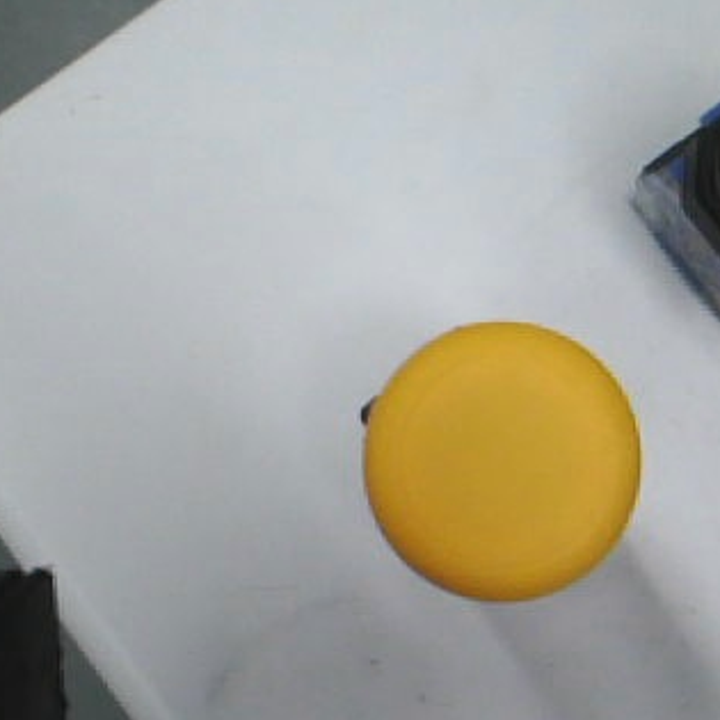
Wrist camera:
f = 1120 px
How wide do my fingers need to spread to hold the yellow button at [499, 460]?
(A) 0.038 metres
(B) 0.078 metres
A
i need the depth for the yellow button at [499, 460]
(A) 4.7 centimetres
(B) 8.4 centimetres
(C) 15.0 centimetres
C
